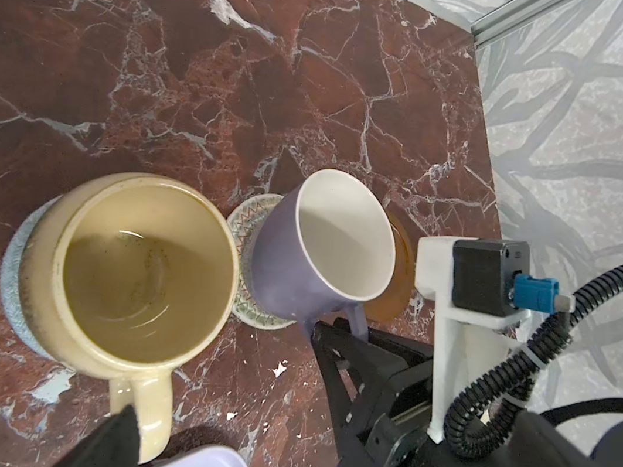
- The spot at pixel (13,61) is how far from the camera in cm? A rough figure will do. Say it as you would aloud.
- Twenty-five centimetres
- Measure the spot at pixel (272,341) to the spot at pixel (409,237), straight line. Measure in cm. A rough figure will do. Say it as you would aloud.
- Twenty-one centimetres
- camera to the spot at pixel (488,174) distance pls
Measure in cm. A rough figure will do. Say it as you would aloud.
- Fifty-eight centimetres
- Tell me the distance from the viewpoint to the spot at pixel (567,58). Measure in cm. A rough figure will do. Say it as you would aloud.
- Fifty-seven centimetres
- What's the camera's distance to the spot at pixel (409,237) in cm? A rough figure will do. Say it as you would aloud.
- Forty-six centimetres
